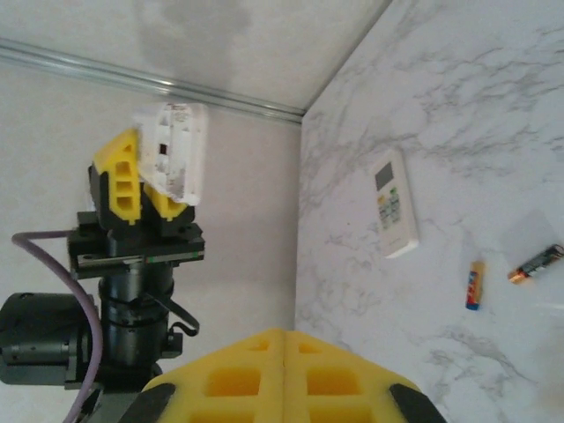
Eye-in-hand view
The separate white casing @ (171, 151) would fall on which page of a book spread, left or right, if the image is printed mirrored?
Right
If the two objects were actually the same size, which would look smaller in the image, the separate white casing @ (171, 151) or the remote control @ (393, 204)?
The remote control
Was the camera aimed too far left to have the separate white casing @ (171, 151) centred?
No
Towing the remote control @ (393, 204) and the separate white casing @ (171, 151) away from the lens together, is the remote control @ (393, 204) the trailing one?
No
